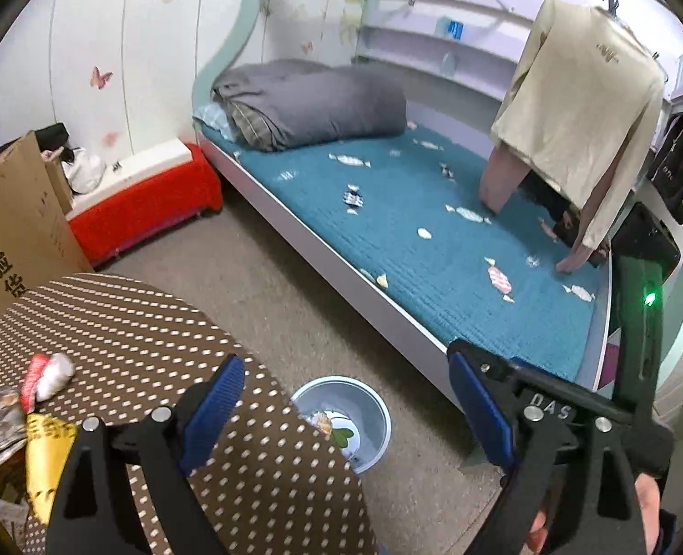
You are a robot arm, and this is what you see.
How far does the camera sit from point (353, 334) (centimeters)?

102.8 centimetres

Checking: how far is point (229, 56) from my camera right now (centimeters)?

105.3 centimetres

Can you tell me which is farther away, point (390, 451) or point (283, 170)?

point (283, 170)

how much farther is point (555, 233) compared to point (226, 491)
In centimeters, please.

80.0 centimetres

How much distance separates the camera from point (403, 376) (centimeters)?

93.4 centimetres

